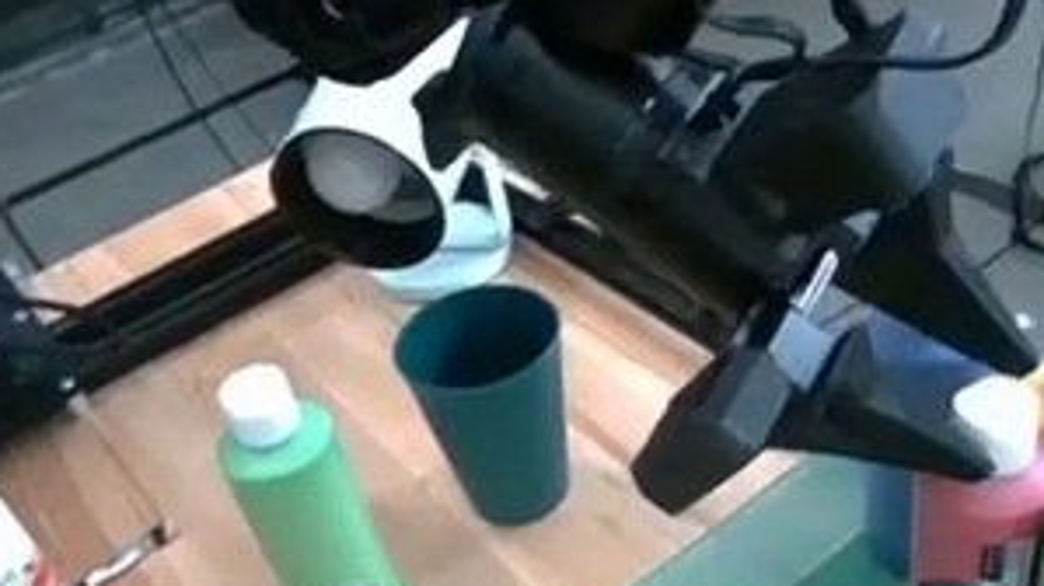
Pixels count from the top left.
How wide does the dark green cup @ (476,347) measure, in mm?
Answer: A grasp on the dark green cup @ (476,347) requires a jaw opening of about 68 millimetres.
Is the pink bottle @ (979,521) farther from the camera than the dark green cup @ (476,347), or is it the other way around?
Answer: Comparing the pink bottle @ (979,521) with the dark green cup @ (476,347), the object at greater depth is the dark green cup.
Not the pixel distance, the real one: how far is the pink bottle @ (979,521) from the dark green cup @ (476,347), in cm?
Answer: Measured point to point, the pink bottle @ (979,521) and the dark green cup @ (476,347) are 28.3 centimetres apart.
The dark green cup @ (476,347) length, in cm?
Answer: The true length of the dark green cup @ (476,347), not its pixel size, is 11.8 centimetres.
